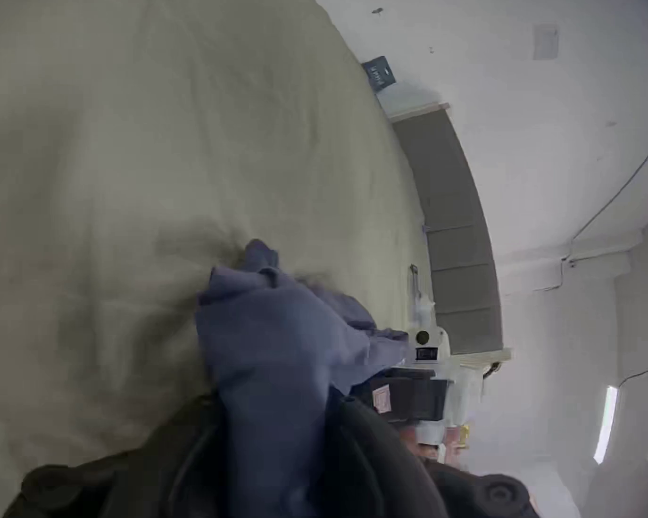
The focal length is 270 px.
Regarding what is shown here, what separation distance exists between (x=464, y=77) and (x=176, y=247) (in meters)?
1.50

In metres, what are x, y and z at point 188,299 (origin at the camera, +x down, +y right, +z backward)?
(0.015, -0.052, -0.093)

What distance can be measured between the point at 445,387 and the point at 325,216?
7.38 inches

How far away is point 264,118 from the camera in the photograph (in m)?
0.17

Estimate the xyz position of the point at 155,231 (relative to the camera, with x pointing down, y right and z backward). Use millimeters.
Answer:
(-11, -61, -84)

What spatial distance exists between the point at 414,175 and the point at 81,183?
121.8cm

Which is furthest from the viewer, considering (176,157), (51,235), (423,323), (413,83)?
(413,83)

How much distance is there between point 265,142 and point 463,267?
3.261 feet

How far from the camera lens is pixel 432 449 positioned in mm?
237

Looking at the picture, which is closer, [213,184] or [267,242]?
[213,184]

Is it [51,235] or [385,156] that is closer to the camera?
[51,235]

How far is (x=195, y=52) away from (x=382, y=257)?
36.4 centimetres

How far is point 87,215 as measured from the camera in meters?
0.06

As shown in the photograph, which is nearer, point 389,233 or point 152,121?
point 152,121

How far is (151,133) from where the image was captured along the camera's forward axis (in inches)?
3.33

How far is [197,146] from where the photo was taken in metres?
0.11

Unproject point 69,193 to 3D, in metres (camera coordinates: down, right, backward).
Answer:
(-0.022, -0.076, -0.054)

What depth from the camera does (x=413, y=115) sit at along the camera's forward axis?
3.949 ft

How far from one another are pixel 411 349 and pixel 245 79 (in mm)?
280

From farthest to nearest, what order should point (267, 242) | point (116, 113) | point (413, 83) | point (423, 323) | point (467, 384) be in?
point (413, 83), point (423, 323), point (467, 384), point (267, 242), point (116, 113)

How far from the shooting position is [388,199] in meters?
0.57

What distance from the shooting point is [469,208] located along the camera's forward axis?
1.00 metres

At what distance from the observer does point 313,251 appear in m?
0.20
